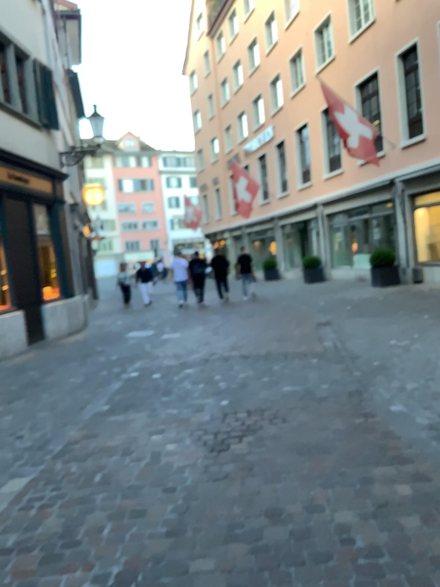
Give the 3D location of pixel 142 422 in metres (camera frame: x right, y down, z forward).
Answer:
(-0.64, 1.12, 4.09)

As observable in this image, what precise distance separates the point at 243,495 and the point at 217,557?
21.3 inches

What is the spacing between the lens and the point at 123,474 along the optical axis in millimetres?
3092

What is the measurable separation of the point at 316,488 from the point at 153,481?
3.14 feet

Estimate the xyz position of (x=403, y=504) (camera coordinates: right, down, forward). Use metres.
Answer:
(0.91, 1.07, 2.44)

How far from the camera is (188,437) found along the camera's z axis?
361cm

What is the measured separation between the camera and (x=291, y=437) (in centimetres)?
344

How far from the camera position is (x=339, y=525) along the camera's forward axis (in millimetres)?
2289

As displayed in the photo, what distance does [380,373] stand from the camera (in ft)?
15.5

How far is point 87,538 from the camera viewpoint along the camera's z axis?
2383mm

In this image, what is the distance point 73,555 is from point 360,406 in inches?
98.9

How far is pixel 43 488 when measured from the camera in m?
3.04

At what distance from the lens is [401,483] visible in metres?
2.66

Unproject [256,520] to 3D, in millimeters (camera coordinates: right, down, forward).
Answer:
(182, 1128, 2387)

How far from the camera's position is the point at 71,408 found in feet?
15.5
